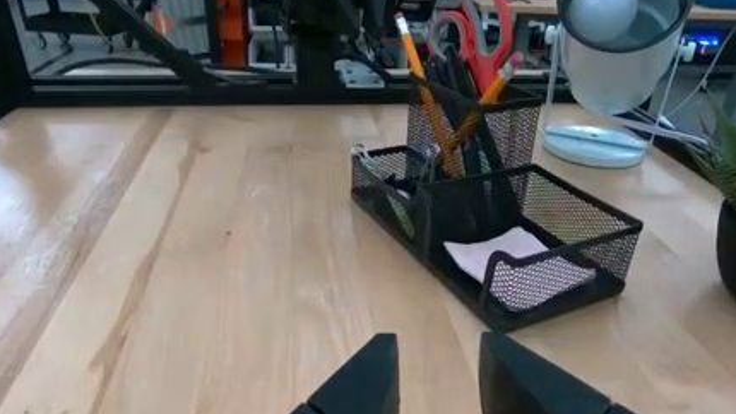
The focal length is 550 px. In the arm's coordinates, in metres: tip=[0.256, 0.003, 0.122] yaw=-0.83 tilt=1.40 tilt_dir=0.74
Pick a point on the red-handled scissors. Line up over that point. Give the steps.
Red-handled scissors: pixel (485, 59)
Spot straight below the gripper: below the picture
Error right in the picture ≈ 0.068 m
Error up in the picture ≈ 0.356 m
Picture right, in the arm's axes = (cos(yaw), sin(yaw)) = (cos(-0.83), sin(-0.83)) = (0.675, -0.738)
Picture up, in the arm's axes = (-sin(yaw), cos(yaw)) = (0.738, 0.675)
Move = error right * picture right + error up * picture up = 0.068 * (0.675, -0.738) + 0.356 * (0.738, 0.675) = (0.309, 0.190) m
Target = tip + move = (0.256, 0.003) + (0.309, 0.190) = (0.565, 0.193) m
Distance to move = sqrt(0.309^2 + 0.190^2) = 0.363 m
Lined up already (within 0.02 m)? 0.363 >= 0.02, so no
